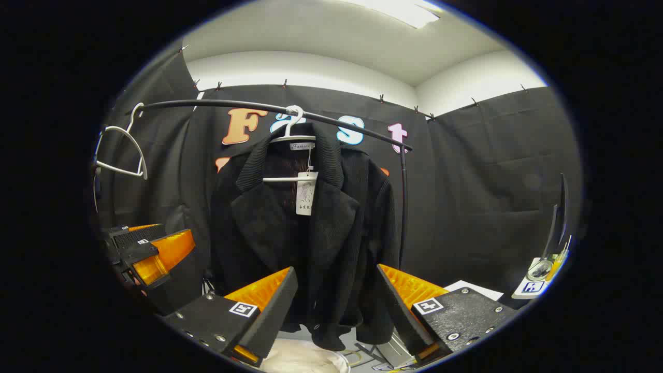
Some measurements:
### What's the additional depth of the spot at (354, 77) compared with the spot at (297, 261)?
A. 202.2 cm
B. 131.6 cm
B

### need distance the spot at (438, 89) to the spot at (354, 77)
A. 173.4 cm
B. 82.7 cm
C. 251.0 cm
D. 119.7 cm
D

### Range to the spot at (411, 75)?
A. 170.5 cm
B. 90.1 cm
A

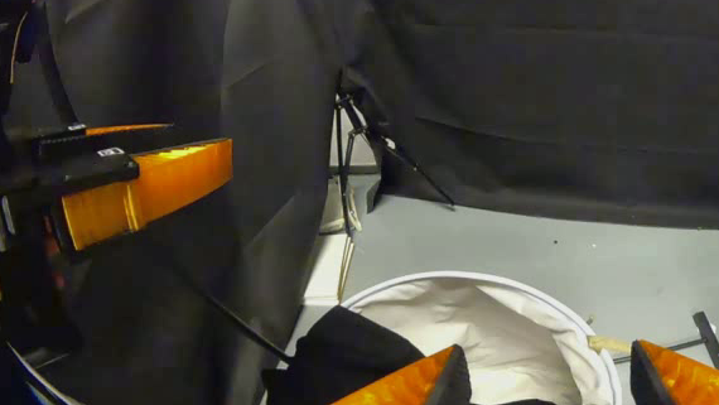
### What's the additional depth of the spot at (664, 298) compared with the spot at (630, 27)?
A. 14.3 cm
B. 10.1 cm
A

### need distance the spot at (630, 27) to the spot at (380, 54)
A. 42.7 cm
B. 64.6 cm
B

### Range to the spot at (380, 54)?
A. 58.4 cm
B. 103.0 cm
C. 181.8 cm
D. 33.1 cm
B

